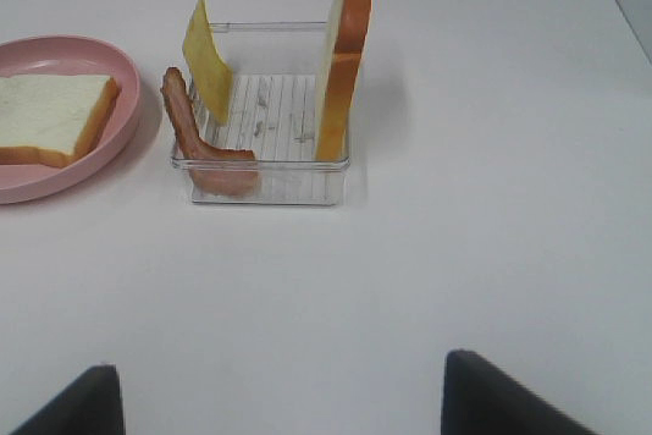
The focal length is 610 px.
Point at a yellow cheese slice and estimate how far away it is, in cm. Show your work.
Position in the image: (211, 73)
Edge pixels: (190, 17), (228, 117)
Size in pixels = √((228 - 190)² + (117 - 17)²) = 107 px
Real size ≈ 9.1 cm
Depth = focal length · real size / size in pixels = 610 · 9.1 / 107 = 51.9 cm
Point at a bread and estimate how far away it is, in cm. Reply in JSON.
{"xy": [21, 117], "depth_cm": 52.1}
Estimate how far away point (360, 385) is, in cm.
37.5
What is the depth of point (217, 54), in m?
0.547
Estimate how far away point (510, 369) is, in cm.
37.6
